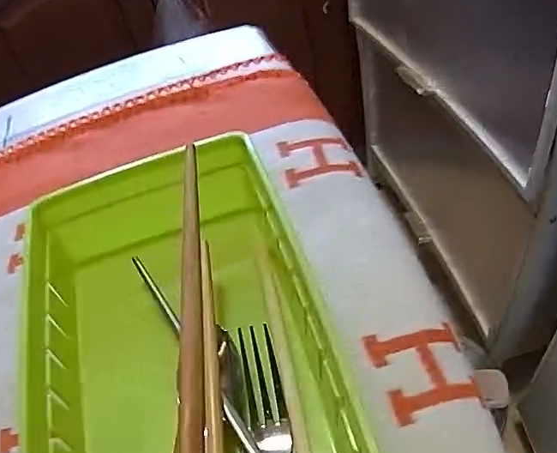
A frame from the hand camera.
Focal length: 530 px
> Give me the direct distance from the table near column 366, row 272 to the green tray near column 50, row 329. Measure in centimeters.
Just about 14.9 centimeters.
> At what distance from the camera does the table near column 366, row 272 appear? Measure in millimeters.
Around 251 millimeters.
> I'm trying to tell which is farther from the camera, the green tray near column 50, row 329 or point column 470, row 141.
The farther one is point column 470, row 141.
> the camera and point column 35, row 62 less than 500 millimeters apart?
no
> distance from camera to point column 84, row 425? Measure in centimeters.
Approximately 20.5 centimeters.
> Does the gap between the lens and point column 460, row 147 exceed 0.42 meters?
yes
